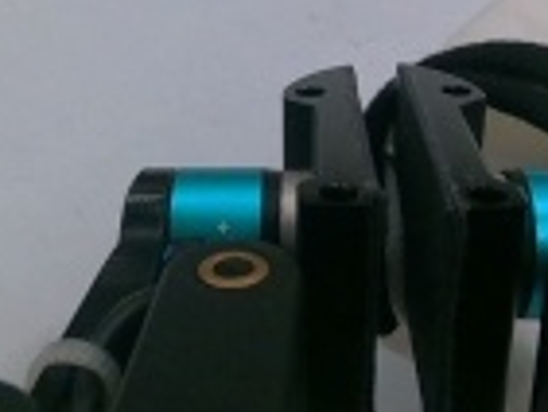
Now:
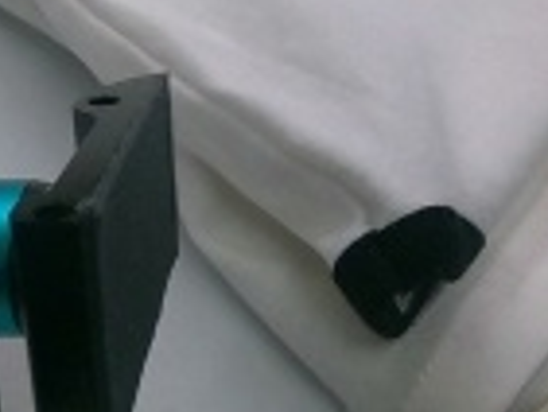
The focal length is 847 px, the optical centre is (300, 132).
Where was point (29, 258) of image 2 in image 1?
on the gripper
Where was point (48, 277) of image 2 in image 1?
on the gripper
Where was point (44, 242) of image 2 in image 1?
on the gripper
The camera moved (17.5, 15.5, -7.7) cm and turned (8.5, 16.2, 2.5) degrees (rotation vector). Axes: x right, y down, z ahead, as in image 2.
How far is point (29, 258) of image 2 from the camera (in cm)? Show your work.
In image 1: it moves with the camera, so can't triangulate
Estimated depth ≈ 7.3 cm
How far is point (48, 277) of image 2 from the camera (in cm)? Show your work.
In image 1: it moves with the camera, so can't triangulate
Estimated depth ≈ 7.3 cm
